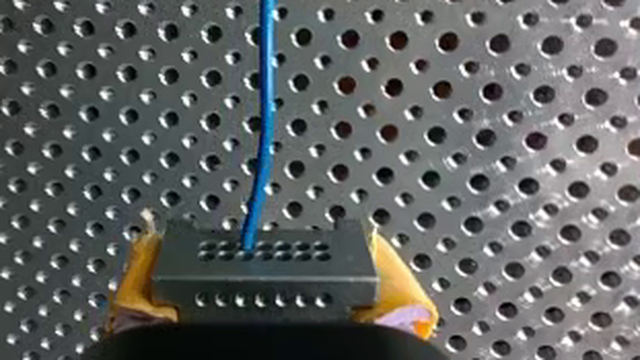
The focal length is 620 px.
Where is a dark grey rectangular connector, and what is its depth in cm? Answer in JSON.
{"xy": [303, 280], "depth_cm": 11.0}
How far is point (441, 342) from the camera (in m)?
0.296
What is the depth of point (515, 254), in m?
0.277
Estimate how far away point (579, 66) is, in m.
0.252
